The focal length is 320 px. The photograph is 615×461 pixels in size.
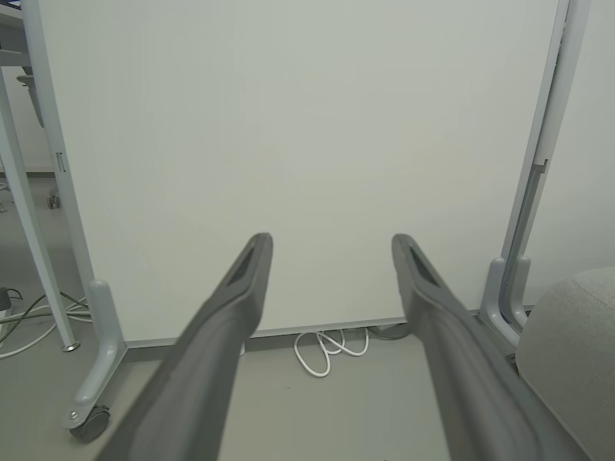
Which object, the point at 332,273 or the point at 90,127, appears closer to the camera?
the point at 90,127

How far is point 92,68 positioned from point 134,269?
15.58 inches

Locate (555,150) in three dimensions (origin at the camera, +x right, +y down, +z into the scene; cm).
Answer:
(59.8, -19.4, 67.9)

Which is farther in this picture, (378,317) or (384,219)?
(378,317)

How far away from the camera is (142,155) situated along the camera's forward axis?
62.0 centimetres

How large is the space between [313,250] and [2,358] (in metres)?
0.84

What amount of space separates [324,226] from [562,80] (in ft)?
2.06

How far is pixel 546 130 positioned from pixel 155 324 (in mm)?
1024

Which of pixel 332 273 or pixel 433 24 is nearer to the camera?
pixel 433 24

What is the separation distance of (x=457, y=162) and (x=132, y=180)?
0.68 metres

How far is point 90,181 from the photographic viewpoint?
0.63 metres

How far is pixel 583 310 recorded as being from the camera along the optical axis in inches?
18.19

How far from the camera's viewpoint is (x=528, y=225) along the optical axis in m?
0.75

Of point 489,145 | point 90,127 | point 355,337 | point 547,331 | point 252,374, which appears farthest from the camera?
point 355,337

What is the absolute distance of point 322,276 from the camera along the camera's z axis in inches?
29.76

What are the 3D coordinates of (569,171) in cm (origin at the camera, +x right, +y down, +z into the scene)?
(65.8, -14.9, 70.3)

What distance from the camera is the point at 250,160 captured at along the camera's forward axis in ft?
2.09

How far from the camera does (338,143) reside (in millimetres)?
638

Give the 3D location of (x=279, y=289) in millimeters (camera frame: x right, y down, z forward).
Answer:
(-64, 139, 757)

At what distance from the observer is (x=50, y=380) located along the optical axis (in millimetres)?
773

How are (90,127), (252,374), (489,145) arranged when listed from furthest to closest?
1. (252,374)
2. (489,145)
3. (90,127)

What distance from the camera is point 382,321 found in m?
0.82

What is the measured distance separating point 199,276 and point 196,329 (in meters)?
0.69
